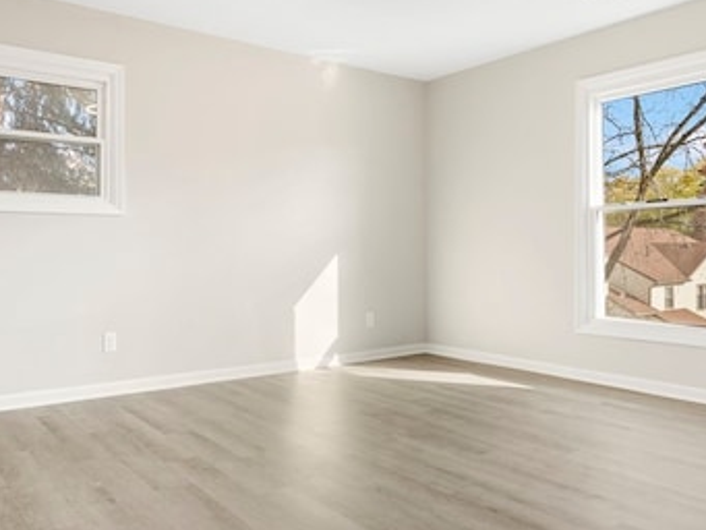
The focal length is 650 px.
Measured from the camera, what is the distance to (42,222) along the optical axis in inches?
155

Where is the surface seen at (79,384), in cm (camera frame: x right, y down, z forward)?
(-177, 77, 405)

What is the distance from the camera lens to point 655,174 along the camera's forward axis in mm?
4620

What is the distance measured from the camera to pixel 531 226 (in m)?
5.27

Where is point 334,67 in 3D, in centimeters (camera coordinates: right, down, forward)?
(-17, -168, 555)

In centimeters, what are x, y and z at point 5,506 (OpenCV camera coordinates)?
(-130, 90, 232)

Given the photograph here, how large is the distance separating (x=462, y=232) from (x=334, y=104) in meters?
1.60

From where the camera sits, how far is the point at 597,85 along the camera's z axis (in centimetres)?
483

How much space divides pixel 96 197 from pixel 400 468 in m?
2.70

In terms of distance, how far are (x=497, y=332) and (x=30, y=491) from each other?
3960 mm

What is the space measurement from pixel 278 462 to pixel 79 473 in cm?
86

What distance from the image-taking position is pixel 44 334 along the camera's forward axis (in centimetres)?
393

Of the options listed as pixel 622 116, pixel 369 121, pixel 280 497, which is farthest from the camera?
pixel 369 121

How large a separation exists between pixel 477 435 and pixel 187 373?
218cm

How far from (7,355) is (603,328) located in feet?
13.3

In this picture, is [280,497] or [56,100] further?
[56,100]

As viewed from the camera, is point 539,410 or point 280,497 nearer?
point 280,497

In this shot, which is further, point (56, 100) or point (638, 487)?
point (56, 100)

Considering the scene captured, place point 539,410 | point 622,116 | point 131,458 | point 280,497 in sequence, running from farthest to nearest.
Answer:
1. point 622,116
2. point 539,410
3. point 131,458
4. point 280,497

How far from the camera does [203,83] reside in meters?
4.69

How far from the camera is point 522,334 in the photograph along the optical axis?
532 cm

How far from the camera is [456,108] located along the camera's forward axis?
232 inches

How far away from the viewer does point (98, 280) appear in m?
4.15
